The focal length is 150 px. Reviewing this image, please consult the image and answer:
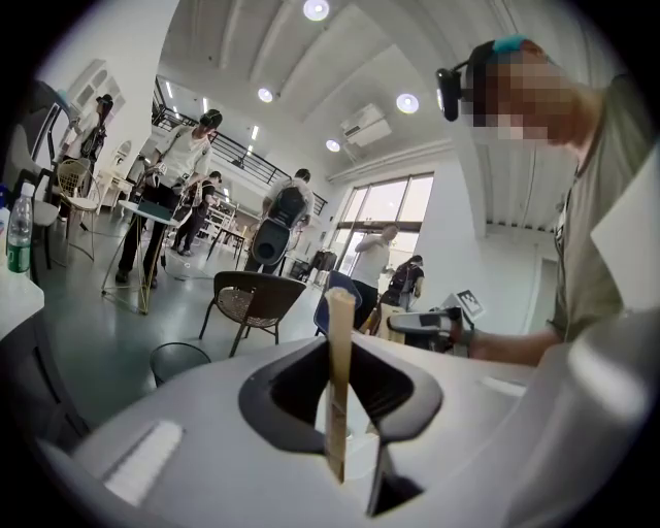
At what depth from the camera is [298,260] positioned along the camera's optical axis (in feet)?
18.431

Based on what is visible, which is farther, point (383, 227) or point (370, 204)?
point (370, 204)

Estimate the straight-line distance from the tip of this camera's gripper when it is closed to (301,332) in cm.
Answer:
187.8

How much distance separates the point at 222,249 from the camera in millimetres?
4268

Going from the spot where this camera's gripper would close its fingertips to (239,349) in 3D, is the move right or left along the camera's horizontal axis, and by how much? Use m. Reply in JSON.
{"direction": "left", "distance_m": 0.681}

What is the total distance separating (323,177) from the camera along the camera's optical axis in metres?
5.919

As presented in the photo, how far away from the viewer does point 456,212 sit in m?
2.550

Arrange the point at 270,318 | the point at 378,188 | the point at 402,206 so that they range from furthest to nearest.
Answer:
the point at 378,188
the point at 402,206
the point at 270,318

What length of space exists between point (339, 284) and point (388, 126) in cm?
466.5

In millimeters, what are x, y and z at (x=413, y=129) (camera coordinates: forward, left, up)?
(3184, -2185, 3674)

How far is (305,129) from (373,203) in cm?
378.2

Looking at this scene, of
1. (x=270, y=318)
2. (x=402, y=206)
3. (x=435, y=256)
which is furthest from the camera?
(x=402, y=206)

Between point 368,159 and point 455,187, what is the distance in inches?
126.73

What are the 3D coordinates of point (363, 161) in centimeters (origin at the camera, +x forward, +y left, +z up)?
(497.1, -109.9, 369.0)

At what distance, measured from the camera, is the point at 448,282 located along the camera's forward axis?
2.371m

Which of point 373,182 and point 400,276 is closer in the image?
point 400,276

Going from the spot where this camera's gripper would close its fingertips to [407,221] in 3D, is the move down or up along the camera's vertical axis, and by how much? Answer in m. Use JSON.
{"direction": "up", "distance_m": 1.129}

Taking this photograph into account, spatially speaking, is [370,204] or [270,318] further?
[370,204]

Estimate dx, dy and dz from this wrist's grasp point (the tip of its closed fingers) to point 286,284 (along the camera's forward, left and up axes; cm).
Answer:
(62.6, 23.6, -4.7)

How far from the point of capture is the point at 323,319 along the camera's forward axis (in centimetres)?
105.3

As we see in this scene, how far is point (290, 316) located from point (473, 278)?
299.9cm

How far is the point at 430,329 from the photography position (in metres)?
0.213

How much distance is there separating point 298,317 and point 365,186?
5145 mm

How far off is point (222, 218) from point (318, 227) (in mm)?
3469

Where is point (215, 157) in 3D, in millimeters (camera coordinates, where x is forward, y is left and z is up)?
(3461, 3539, 3198)

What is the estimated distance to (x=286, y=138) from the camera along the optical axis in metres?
4.581

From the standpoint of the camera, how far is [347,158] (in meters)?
5.474
